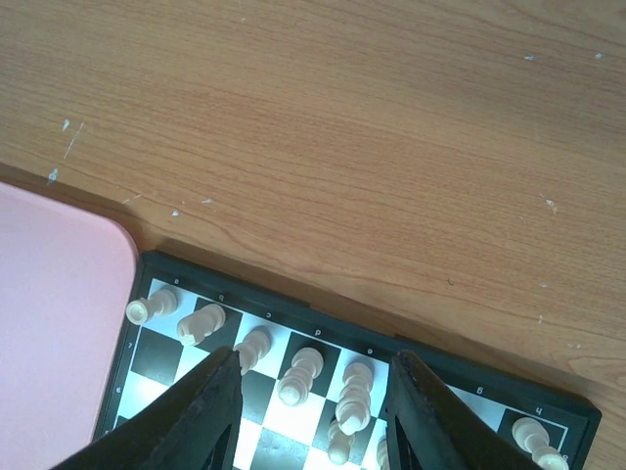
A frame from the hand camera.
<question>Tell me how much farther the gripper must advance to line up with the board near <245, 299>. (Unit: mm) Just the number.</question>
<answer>122</answer>
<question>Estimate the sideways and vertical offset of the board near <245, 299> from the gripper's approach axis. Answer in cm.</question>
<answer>4.4 to the left, 6.5 down</answer>
